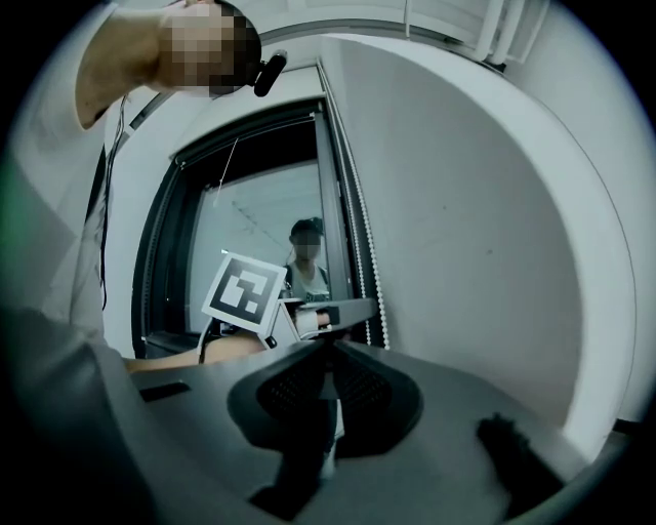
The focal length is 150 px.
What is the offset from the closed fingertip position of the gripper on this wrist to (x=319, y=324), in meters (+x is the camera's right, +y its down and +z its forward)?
(-0.004, 0.015, 0.055)

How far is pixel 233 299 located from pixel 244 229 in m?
0.539

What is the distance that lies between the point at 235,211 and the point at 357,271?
611 millimetres

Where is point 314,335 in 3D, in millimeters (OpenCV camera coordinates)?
(-16, 79, 157)

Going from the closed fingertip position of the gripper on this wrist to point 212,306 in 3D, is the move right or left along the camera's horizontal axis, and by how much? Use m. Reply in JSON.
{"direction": "left", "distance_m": 0.098}

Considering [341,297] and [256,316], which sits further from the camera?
[341,297]

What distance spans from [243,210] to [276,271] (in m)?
0.583

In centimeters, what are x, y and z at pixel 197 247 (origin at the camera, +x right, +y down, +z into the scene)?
(-60.2, -6.8, 58.0)

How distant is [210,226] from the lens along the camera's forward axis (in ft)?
1.949

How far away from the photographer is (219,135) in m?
0.442

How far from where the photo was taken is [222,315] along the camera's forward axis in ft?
0.380

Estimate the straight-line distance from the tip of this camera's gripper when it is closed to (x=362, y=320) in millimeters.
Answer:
93

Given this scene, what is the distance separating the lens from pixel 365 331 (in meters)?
0.230

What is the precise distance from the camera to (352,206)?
273mm

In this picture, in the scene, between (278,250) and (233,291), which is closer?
(233,291)

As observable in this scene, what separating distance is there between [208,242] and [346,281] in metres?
0.651

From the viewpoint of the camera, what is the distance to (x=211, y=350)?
0.129 m

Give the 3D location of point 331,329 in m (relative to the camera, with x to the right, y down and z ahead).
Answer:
(0.003, 0.074, 0.161)

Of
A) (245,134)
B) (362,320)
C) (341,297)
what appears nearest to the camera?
(362,320)

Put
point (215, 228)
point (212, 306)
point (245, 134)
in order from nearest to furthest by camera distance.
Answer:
point (212, 306)
point (245, 134)
point (215, 228)

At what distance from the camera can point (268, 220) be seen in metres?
0.558

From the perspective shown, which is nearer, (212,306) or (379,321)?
(212,306)

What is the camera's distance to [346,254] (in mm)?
293

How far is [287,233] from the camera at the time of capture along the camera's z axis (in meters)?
0.533

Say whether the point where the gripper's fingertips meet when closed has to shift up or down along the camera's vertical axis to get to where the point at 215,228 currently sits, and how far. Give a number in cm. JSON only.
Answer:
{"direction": "up", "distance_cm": 20.5}

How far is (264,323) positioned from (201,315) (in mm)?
644

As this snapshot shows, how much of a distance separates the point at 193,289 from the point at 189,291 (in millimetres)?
20
